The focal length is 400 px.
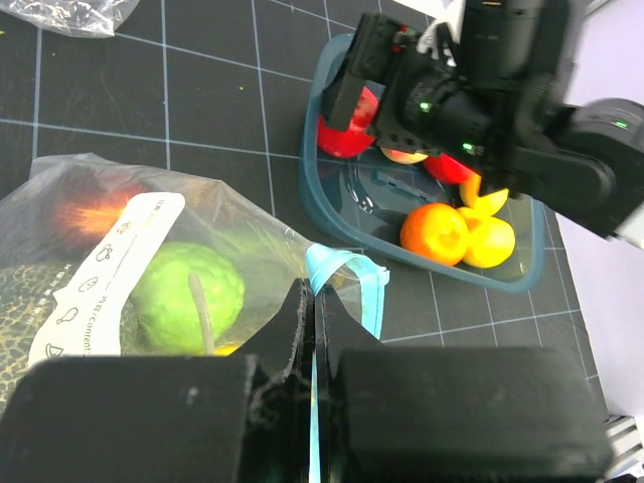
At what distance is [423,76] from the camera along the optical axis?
309 mm

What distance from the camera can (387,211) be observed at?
0.50 metres

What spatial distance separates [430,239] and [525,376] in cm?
42.6

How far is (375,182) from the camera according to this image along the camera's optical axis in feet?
1.64

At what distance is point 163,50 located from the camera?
399 mm

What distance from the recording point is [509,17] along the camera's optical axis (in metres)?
0.22

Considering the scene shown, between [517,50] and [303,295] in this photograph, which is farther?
[517,50]

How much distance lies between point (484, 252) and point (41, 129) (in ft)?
1.57

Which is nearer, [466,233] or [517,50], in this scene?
[517,50]

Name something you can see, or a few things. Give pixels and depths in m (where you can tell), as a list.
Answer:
- green fruit (186, 296)
- lemon (490, 243): 0.495 m
- teal zipper strip (370, 294)

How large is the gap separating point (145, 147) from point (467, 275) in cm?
35.5

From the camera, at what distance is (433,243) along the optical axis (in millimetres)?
445

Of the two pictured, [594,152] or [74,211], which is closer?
[594,152]

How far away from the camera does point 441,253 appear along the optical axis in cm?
44.5

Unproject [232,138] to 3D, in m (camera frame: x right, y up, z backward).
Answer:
(-0.095, 0.111, -0.414)

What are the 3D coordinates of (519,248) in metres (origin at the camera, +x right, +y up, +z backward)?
(0.268, -0.006, -0.536)

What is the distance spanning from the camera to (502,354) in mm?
35

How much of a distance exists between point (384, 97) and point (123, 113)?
23.9cm
